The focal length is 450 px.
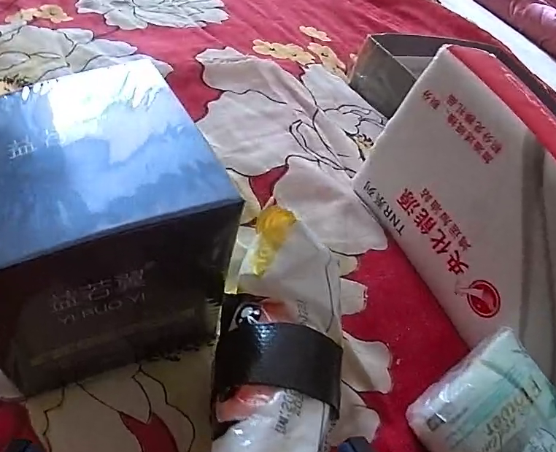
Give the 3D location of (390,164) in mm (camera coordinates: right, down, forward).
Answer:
(50, -28, 194)

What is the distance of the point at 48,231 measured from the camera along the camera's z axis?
0.091 m

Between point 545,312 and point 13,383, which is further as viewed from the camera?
point 545,312

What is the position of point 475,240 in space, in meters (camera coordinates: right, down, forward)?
(0.080, 0.002, 0.169)

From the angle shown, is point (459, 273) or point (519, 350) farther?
point (459, 273)

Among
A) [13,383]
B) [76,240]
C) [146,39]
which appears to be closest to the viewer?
[76,240]

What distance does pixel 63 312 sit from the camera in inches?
4.05

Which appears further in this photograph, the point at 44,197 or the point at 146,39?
the point at 146,39

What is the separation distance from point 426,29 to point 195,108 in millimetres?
321

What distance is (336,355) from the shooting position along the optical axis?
123 mm

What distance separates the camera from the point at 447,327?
7.28 inches

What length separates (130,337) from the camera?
127 mm

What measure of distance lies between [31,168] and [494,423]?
0.532 feet

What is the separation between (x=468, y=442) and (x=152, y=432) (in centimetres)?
10.8

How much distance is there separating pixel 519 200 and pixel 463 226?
0.028 m

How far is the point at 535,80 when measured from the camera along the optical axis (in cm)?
38.6

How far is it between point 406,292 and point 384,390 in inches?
1.79

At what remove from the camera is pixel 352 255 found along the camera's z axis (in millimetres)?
187

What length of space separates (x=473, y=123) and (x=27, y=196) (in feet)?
0.499

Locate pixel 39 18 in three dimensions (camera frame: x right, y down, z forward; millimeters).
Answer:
(-152, -153, 255)

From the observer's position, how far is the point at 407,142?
0.184 meters

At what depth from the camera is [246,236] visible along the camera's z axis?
0.181 metres

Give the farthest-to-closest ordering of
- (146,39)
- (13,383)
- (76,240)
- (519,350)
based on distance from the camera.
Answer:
(146,39)
(519,350)
(13,383)
(76,240)
